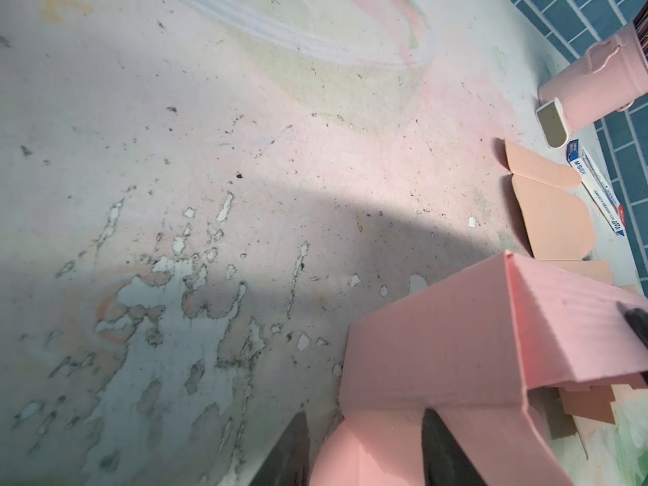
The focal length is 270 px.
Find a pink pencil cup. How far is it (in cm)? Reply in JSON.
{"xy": [610, 76], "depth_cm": 37.6}
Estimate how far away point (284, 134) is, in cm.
17.1
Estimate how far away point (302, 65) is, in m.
0.191
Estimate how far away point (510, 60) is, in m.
0.412
